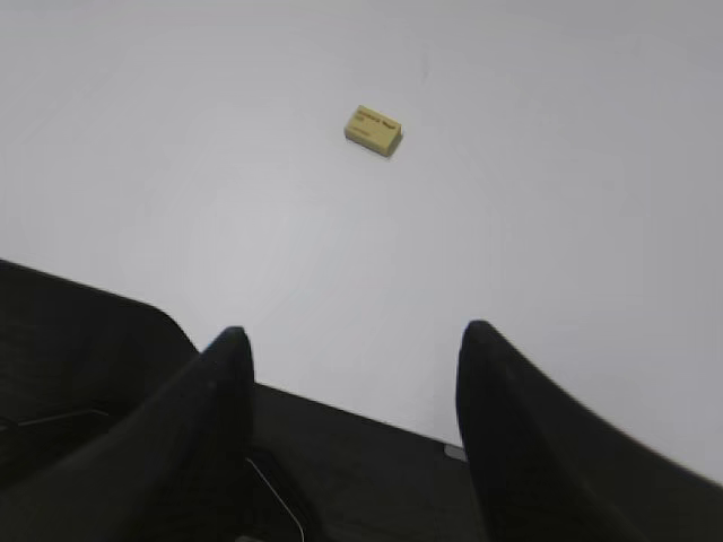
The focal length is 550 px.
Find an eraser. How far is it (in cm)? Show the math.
Location: (369, 129)
Opposite edges: (350, 119), (398, 142)
Span in the image = √((398 − 350)² + (142 − 119)²) = 53 px
Actual span ≈ 3.5 cm
Distance from the camera = focal length × actual span / span in the image = 550 × 3.5 / 53 = 36.3 cm
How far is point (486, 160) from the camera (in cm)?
36.3
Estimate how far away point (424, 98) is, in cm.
37.8
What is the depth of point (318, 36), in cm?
39.5
